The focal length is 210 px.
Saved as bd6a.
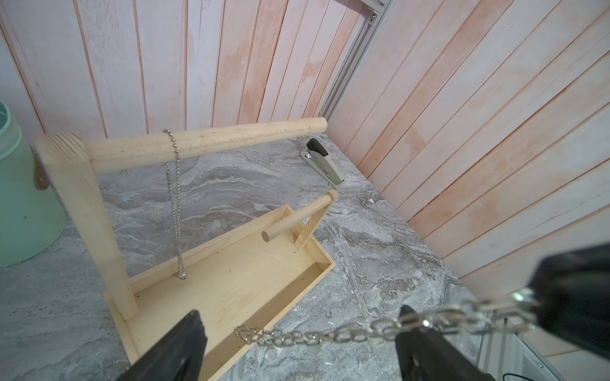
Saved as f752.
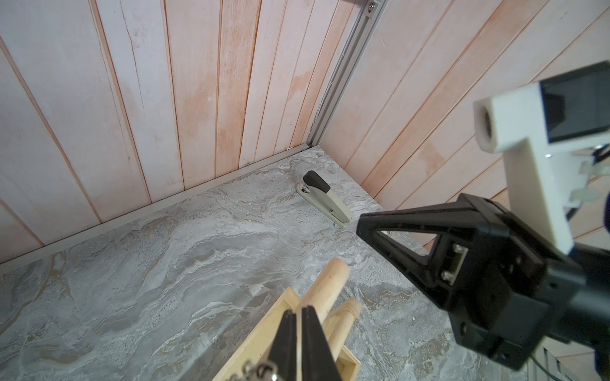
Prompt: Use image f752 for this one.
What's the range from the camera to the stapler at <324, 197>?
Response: 49.4 centimeters

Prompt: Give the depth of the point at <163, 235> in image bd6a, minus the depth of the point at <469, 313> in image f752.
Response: 21.2 centimeters

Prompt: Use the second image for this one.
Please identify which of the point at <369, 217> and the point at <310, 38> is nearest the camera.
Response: the point at <369, 217>

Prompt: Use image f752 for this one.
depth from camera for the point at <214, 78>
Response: 33.6 centimeters

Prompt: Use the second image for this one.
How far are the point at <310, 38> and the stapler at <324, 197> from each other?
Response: 30.9 centimeters

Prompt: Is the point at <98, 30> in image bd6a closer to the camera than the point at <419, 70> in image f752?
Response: yes

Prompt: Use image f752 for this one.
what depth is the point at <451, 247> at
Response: 14.4 centimeters

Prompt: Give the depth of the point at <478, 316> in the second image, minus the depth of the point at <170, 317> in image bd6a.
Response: -15.1 centimeters

